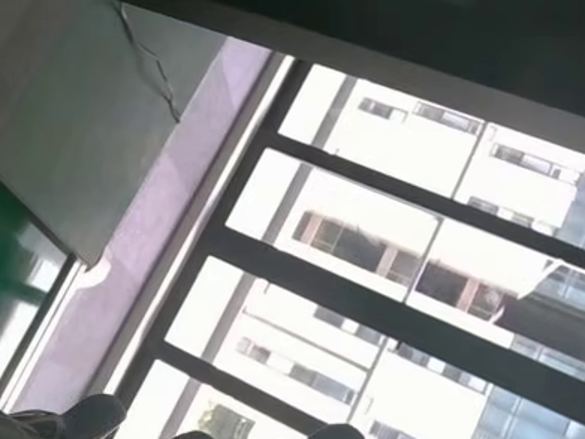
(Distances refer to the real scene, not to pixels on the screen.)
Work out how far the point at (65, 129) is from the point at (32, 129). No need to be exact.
~2 inches
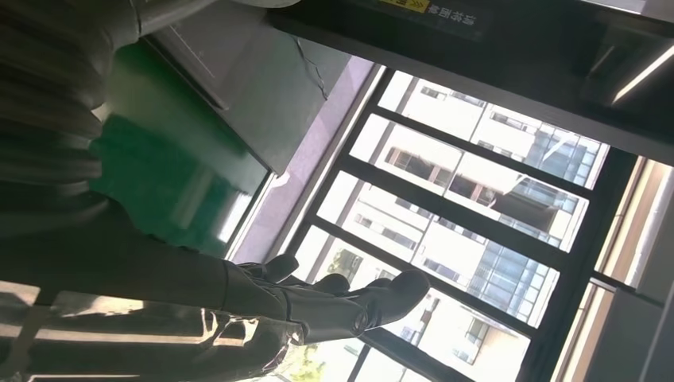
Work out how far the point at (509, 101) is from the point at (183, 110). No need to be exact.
~17 inches
